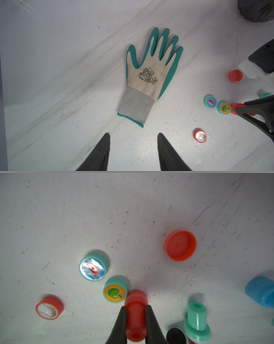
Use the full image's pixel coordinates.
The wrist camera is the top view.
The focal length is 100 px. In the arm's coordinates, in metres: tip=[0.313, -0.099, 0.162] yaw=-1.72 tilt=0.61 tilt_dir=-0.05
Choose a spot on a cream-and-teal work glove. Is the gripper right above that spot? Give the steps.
Cream-and-teal work glove: at (149, 74)
Where the gripper would land: (139, 115)
Error right in the image ≈ 0.027 m
Error up in the image ≈ 0.091 m
Image right, in the arm's axes = (cos(yaw), sin(yaw)) = (cos(-1.72), sin(-1.72)) = (-0.149, -0.989)
Image up, in the arm's axes = (-sin(yaw), cos(yaw)) = (0.989, -0.149)
Move = error right × image right + error up × image up = 0.027 × (-0.149, -0.989) + 0.091 × (0.989, -0.149) = (0.086, -0.040) m
Target = tip + move = (0.313, -0.099) + (0.086, -0.040) = (0.399, -0.139) m
Distance to move = √(0.086² + (-0.040)²) = 0.095 m
Lined up (within 0.02 m)? 0.095 ≥ 0.02, so no
